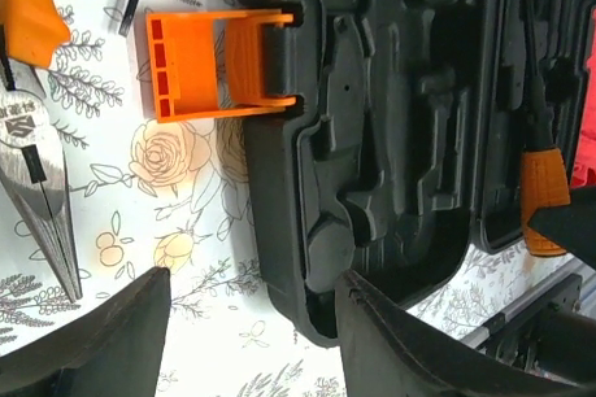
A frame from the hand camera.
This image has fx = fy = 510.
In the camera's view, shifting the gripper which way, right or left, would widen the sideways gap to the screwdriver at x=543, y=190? left
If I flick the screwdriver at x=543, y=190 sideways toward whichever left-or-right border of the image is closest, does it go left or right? right
